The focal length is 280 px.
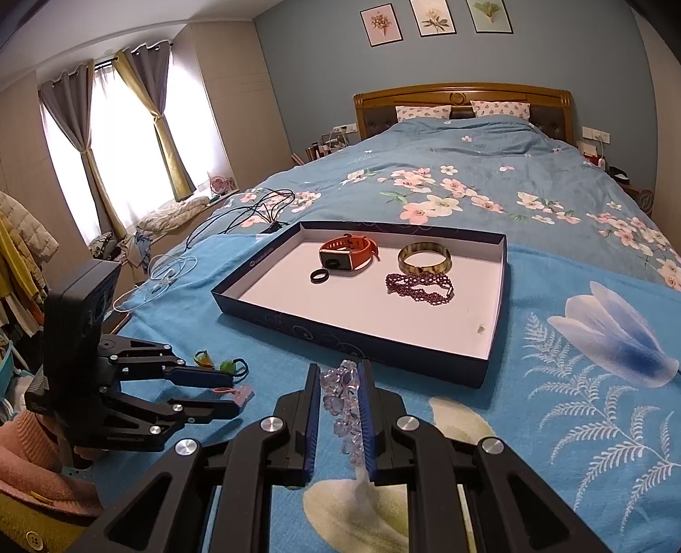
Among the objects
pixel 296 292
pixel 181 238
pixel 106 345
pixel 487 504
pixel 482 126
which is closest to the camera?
pixel 487 504

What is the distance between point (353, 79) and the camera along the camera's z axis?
207.7 cm

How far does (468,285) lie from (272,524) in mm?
270

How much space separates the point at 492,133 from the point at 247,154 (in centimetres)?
214.7

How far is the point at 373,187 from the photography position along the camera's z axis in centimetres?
70.6

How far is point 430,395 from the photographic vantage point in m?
0.178

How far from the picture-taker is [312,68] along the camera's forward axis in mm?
2164

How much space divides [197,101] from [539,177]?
272.3cm

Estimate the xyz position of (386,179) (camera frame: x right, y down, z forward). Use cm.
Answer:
(12.6, -27.0, 73.8)

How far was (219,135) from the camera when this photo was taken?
85.14 inches

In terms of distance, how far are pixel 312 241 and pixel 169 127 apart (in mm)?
2580

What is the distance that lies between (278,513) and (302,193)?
1.094 metres

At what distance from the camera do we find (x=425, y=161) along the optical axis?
92.9 centimetres

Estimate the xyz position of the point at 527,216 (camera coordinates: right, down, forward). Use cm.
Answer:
(43.9, -15.3, 54.2)

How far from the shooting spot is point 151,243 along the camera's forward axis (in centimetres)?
183.2

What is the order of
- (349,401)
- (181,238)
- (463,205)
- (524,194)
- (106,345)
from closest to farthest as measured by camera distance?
1. (349,401)
2. (106,345)
3. (463,205)
4. (524,194)
5. (181,238)

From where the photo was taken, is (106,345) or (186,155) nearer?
(106,345)

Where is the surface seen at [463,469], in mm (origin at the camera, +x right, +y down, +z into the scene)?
(34, 52, 57)

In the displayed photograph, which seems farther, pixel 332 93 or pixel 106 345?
pixel 332 93

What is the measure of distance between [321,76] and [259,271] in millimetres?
2659

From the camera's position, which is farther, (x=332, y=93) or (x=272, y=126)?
(x=272, y=126)

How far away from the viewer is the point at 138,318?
14.42 inches

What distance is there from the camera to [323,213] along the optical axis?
67.0 centimetres
